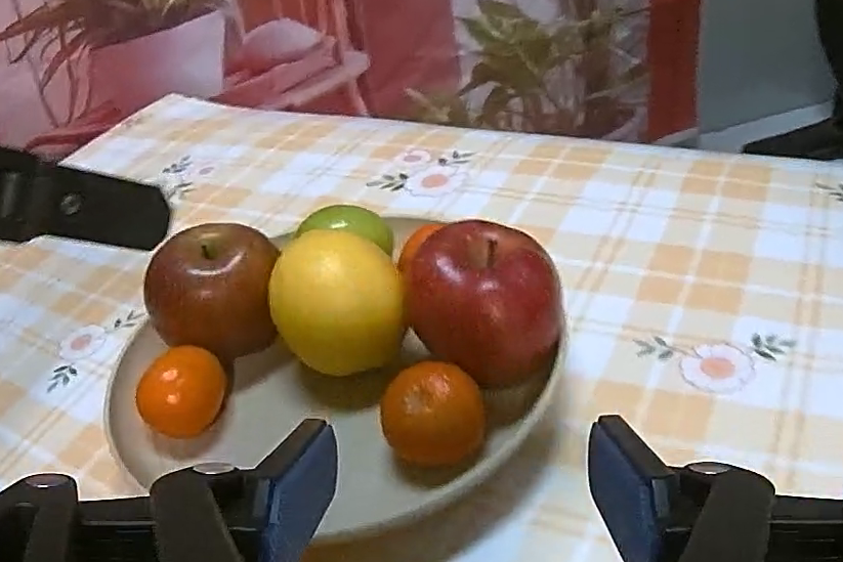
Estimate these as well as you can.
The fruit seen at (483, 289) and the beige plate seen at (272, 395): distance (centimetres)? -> approx 11.0 cm
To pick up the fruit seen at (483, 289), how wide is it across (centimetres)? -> It measures about 6.2 cm.
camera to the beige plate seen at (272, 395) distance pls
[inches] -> Roughly 12.6 in from the viewpoint.
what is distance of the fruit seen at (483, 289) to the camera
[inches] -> I'd estimate 10.9 in.
